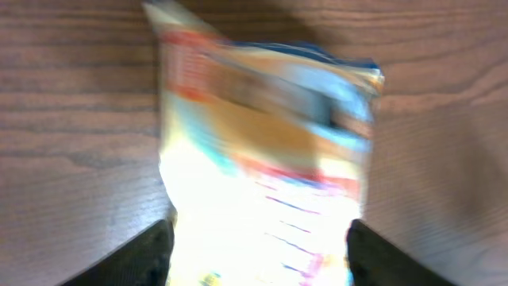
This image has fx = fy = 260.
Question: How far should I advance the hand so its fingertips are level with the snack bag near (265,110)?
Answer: Approximately 2.2 inches.

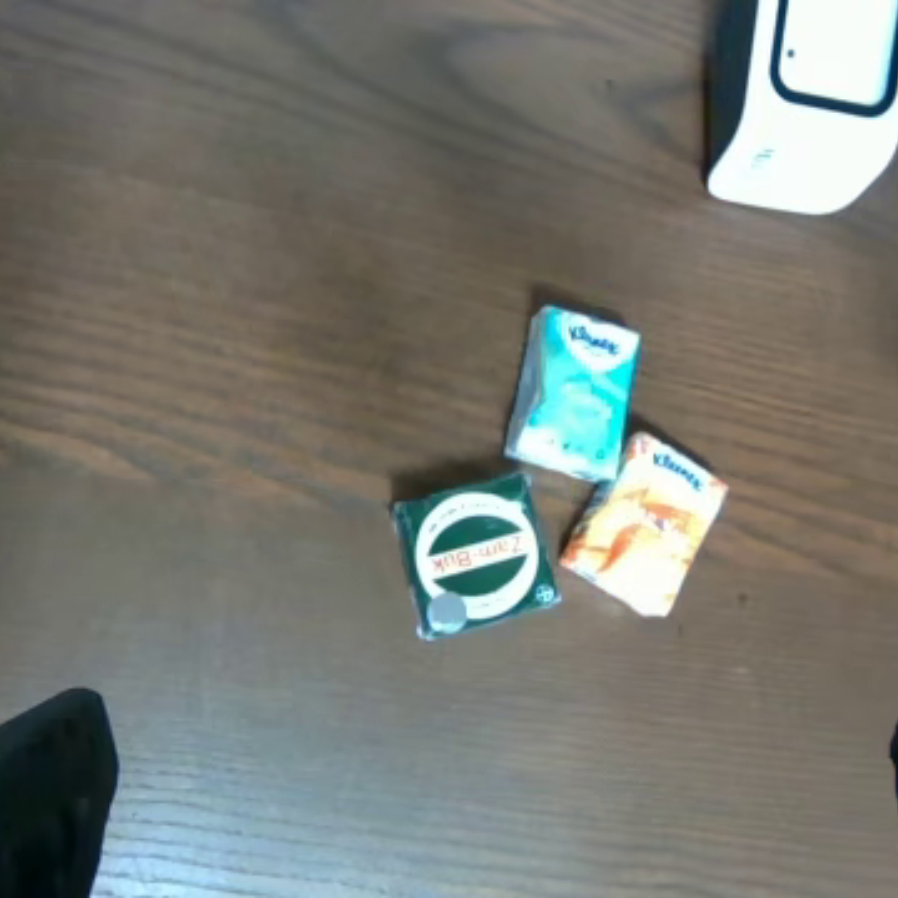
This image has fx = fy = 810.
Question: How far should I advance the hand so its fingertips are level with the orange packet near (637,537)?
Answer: Approximately 9.7 inches.

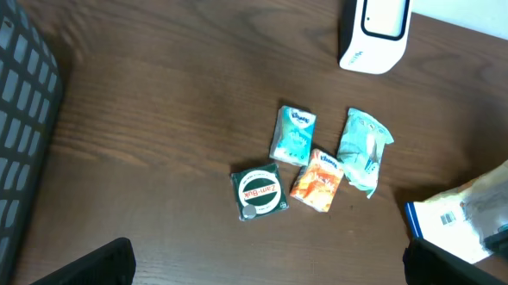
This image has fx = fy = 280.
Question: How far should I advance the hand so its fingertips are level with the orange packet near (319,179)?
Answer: Approximately 9.9 inches.

